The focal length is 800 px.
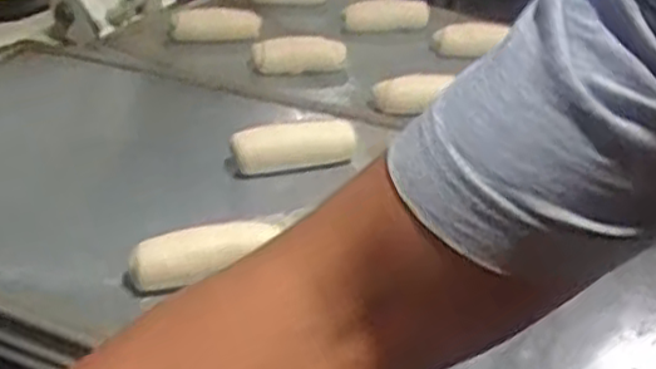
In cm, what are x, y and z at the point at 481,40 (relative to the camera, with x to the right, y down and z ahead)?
(16.8, -15.7, 87.4)

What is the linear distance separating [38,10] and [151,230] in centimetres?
41.7

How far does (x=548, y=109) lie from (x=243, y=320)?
11.4 centimetres

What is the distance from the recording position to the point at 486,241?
23.4 cm

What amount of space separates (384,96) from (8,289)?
396mm

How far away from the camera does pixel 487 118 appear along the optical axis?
0.237 m

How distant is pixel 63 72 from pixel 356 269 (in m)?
0.609

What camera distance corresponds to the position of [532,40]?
0.241m

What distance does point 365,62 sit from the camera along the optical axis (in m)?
0.831

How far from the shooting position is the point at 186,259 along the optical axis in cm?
50.1

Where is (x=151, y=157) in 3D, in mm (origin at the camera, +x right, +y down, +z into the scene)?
(-164, -25, 738)

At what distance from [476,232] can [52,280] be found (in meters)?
0.351

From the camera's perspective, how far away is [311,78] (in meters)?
0.834

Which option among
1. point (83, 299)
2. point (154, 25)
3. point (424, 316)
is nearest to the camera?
point (424, 316)

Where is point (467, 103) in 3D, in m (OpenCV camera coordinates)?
(0.043, -0.025, 0.248)

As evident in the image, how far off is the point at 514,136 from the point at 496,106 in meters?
0.013

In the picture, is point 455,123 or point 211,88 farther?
point 211,88

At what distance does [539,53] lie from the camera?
237mm

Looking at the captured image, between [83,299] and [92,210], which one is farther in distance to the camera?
[92,210]

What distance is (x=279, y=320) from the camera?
0.254 m

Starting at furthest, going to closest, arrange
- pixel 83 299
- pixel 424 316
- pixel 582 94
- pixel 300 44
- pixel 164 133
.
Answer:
1. pixel 300 44
2. pixel 164 133
3. pixel 83 299
4. pixel 424 316
5. pixel 582 94

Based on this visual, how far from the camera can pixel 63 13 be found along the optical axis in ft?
3.151

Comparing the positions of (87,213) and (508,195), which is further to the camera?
(87,213)
